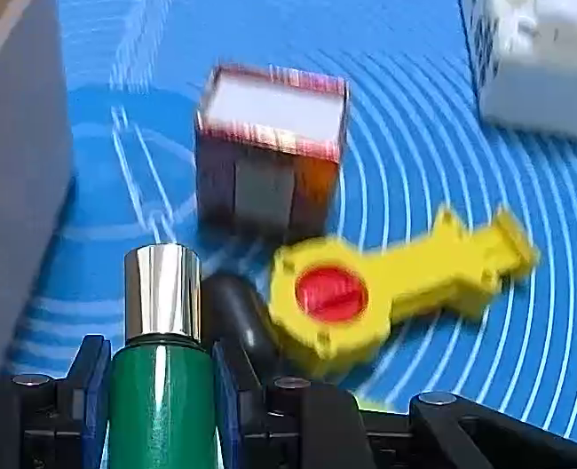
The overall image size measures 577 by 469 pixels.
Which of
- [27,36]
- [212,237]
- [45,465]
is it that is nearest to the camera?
[45,465]

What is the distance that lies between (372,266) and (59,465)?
0.552 feet

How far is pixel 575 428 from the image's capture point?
236mm

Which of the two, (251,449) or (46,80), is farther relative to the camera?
(46,80)

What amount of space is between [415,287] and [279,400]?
0.145 meters

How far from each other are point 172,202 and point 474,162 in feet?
0.478

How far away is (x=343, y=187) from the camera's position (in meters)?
0.296

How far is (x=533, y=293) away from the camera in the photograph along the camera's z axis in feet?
0.891

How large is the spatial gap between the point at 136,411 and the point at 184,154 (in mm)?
193

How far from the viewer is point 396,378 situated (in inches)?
9.57

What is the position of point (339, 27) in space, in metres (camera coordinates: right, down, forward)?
(0.032, -0.117, 0.368)

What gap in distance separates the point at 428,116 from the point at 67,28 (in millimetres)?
205

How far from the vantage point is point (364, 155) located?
30.9cm

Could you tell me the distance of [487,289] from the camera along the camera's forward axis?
0.245 m

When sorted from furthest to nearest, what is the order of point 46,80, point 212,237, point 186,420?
point 212,237 > point 46,80 > point 186,420

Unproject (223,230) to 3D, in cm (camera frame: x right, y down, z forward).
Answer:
(-2.7, -0.2, 27.5)

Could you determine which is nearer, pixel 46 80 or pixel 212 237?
pixel 46 80

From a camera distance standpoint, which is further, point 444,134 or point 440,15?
point 440,15

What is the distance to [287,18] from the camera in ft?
1.212

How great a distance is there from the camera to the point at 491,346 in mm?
255

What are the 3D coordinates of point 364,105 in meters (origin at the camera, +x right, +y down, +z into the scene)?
(0.039, -0.064, 0.330)

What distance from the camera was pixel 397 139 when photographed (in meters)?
0.316
